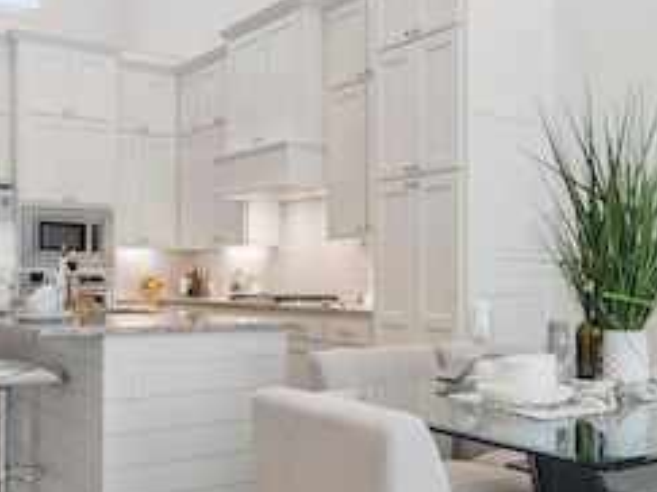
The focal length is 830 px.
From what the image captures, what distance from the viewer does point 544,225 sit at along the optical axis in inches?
175

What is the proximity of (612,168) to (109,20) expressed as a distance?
795cm

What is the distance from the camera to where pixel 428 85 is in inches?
175

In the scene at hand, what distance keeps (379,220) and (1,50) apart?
3.81 meters

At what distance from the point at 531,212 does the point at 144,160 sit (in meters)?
4.00

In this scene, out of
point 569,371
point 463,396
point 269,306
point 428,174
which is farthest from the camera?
point 269,306

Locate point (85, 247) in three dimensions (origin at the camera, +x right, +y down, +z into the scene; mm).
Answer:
(-2043, 14, 6976)

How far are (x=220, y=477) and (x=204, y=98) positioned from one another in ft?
14.5

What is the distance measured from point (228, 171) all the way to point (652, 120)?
350 cm

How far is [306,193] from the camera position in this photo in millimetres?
6206

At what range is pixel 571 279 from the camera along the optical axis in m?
2.50

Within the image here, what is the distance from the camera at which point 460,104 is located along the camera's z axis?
421cm

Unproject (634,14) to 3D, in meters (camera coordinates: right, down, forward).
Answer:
(1.49, -1.13, 4.11)

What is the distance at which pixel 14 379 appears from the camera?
3163mm

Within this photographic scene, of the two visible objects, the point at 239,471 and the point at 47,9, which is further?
the point at 47,9

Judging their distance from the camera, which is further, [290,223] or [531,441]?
[290,223]

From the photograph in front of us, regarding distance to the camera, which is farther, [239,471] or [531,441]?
[239,471]

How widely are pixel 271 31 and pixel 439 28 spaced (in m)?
1.93

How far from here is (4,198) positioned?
6553 mm

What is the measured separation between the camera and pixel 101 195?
7.06 meters

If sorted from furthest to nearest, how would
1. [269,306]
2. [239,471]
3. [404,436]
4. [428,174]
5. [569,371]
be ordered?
[269,306] → [428,174] → [239,471] → [569,371] → [404,436]

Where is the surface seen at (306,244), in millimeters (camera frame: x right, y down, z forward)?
(-168, -8, 6395)

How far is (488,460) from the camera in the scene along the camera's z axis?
9.59 ft
